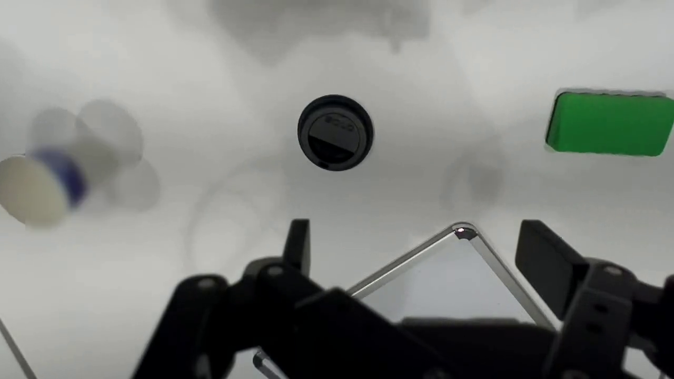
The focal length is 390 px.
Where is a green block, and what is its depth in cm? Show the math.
Location: (610, 123)
Endpoints: (608, 154), (611, 91)
Apparent size = sqrt((611 - 608)**2 + (154 - 91)**2) = 63 px
Physical size ~ 6.2 cm
Depth = focal length * physical size / apparent size = 390 * 6.2 / 63 = 38.4 cm
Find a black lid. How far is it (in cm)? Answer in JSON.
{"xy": [335, 132], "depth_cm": 40.4}
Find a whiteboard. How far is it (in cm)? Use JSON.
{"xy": [447, 284], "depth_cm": 48.0}
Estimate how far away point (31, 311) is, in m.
0.552
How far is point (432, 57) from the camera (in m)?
0.372
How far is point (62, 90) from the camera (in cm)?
40.7
